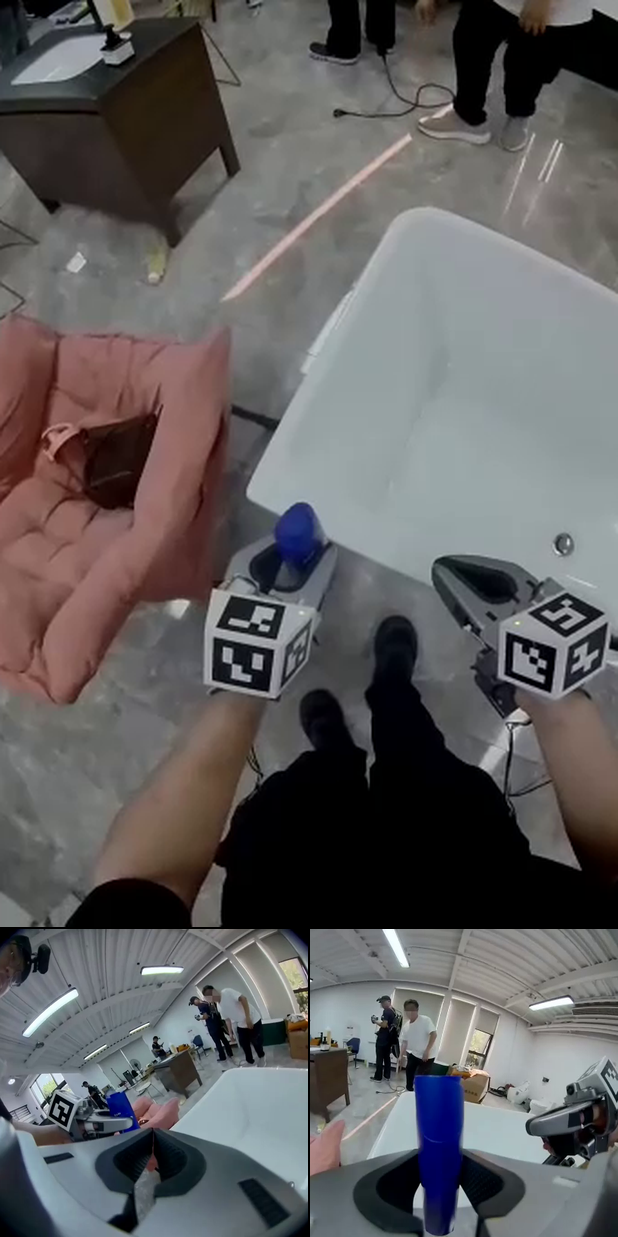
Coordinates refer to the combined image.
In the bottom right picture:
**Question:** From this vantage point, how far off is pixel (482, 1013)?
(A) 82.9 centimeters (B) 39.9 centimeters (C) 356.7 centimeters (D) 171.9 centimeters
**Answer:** (C)

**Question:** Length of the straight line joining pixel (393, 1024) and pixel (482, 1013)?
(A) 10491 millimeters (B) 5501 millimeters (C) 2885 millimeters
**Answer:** (C)

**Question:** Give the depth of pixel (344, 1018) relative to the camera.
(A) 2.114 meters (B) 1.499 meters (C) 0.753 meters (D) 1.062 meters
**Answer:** (A)

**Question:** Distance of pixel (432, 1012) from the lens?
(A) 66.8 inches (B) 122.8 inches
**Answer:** (B)

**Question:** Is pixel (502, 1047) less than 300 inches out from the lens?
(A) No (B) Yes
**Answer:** (B)

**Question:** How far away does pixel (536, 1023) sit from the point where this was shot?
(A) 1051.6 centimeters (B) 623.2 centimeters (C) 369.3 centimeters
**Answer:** (C)

